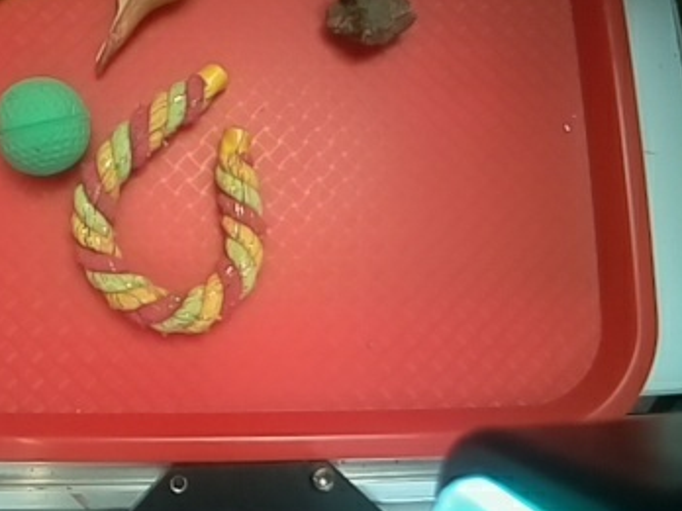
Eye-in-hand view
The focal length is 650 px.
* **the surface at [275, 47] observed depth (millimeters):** 304
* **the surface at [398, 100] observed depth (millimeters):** 315
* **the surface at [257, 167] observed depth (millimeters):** 295
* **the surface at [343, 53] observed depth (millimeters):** 311
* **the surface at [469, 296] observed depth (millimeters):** 312
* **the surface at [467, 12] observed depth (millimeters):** 328
